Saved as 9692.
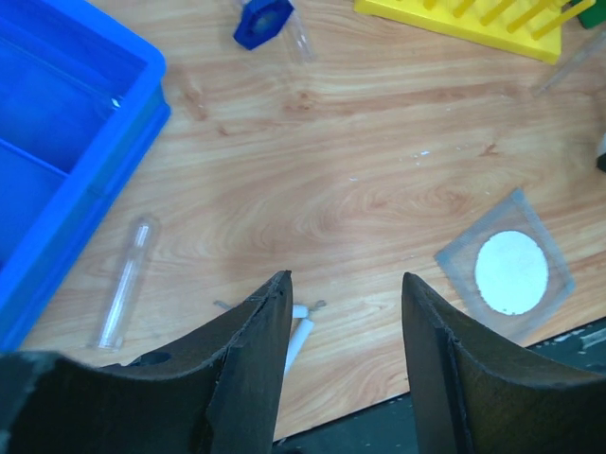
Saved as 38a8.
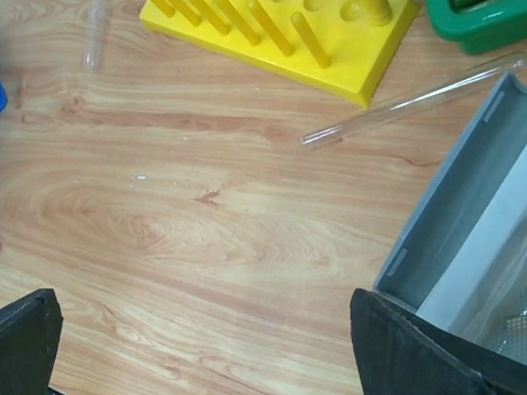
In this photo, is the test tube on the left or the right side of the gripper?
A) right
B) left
A
